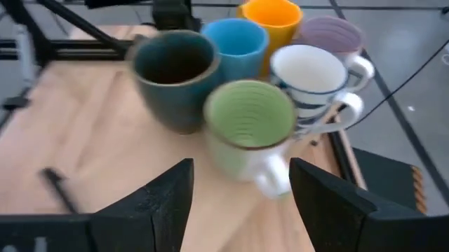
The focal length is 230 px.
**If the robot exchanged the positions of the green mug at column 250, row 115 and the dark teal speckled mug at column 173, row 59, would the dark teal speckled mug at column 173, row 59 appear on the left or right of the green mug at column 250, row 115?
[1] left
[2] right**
2

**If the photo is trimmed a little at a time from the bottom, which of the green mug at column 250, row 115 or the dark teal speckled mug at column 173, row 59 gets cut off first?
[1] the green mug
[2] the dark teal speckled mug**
1

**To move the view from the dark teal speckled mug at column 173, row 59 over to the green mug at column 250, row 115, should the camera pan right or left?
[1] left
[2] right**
2

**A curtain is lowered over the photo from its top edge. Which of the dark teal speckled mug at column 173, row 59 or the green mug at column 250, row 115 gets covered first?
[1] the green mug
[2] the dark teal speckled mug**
2

